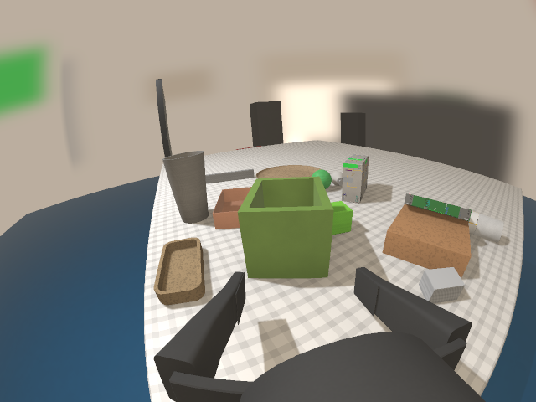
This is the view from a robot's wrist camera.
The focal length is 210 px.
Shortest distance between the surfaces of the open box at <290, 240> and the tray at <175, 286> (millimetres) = 46
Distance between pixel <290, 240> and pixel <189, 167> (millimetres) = 195
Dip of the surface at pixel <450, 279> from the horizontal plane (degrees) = 0
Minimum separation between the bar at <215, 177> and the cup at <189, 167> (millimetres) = 180
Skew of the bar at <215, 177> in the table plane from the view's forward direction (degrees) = 83
